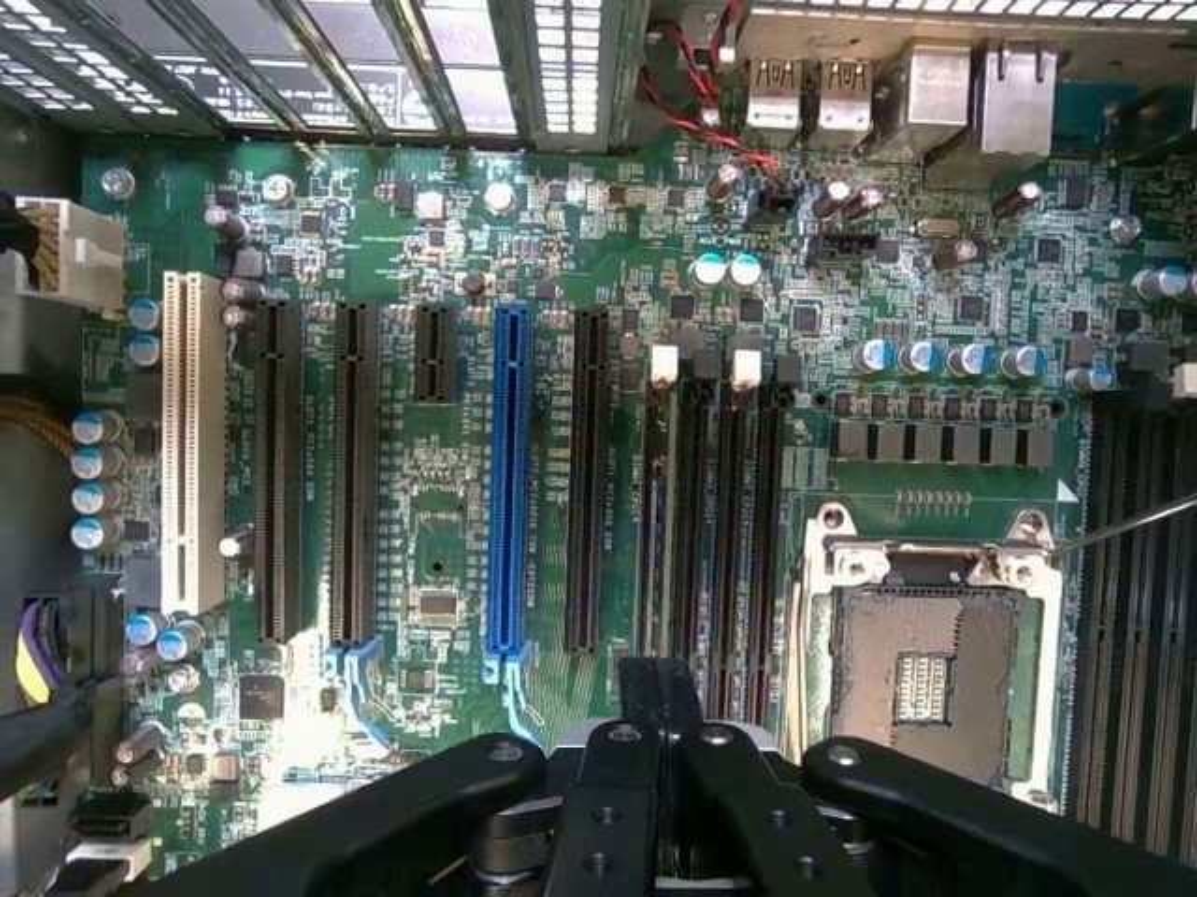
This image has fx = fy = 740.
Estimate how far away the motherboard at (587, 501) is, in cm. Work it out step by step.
Actual size ≈ 27.0 cm
Edge pixels: (81, 506), (1086, 497)
Apparent size = √((1086 − 81)² + (506 − 497)²) = 1005 px
Distance from the camera = focal length × actual size ÷ apparent size = 740 × 27.0 ÷ 1005 = 19.9 cm
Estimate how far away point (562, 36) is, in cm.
13.6
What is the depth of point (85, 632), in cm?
18.2
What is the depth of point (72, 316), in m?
0.194
